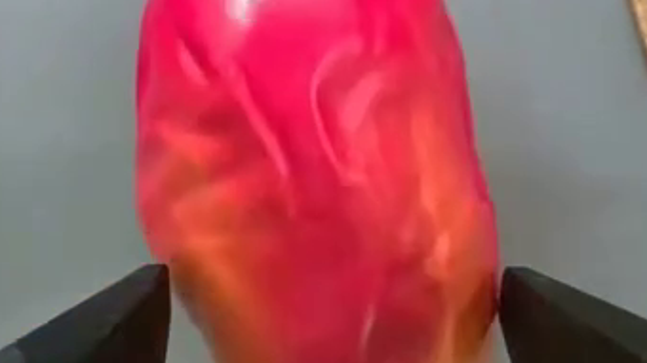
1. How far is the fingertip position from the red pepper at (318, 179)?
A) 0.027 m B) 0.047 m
A) 0.027 m
